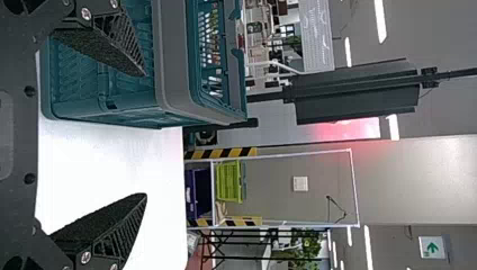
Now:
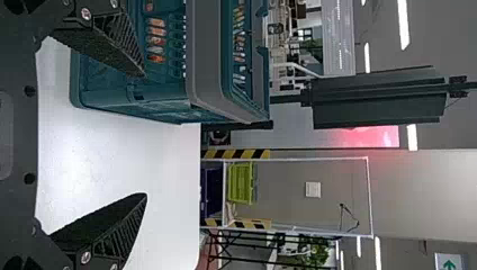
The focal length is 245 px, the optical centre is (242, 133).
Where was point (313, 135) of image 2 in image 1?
[297, 131]
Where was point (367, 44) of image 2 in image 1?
[347, 38]
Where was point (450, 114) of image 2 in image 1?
[427, 103]
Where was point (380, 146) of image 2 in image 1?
[364, 138]
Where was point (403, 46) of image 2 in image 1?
[381, 40]
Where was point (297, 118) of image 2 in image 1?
[281, 115]
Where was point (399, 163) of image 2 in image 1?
[382, 153]
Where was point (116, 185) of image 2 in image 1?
[96, 192]
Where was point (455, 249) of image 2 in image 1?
[437, 231]
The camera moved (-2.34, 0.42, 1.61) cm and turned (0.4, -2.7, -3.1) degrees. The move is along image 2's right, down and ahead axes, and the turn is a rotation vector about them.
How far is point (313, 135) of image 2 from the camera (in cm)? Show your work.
Same point in image 1: (297, 131)
Lens distortion: small
Corrected for the turn = (297, 131) rotated by (-0.4, 2.7, 3.1) degrees = (309, 136)
Shift in x = 309 − 313 = -4 px, too small to triangulate
Depth ≈ 219.8 cm
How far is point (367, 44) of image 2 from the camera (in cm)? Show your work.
Same point in image 1: (347, 38)
Lens distortion: small
Corrected for the turn = (347, 38) rotated by (-0.4, 2.7, 3.1) degrees = (366, 44)
Shift in x = 366 − 367 = -1 px, too small to triangulate
Depth ≈ 572.9 cm
